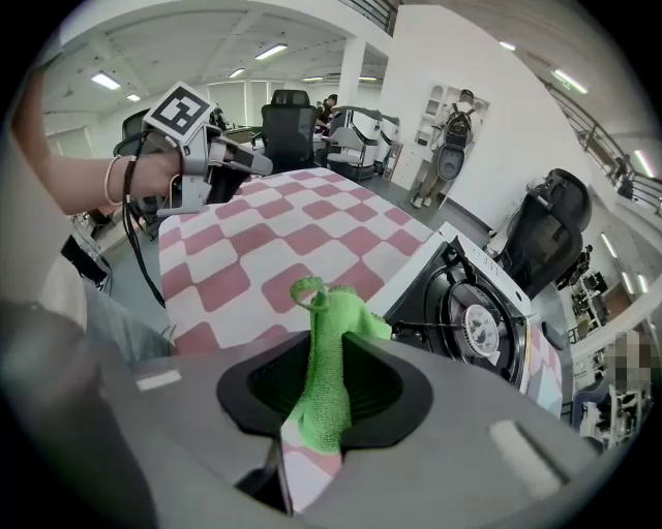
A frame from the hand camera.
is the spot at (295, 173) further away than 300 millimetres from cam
yes
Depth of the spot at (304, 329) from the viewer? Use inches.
7.7 inches
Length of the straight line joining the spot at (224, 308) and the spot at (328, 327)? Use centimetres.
18.6 centimetres
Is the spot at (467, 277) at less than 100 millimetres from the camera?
no
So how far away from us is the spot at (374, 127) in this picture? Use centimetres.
177.0 centimetres
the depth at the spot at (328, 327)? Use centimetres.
9.2 centimetres
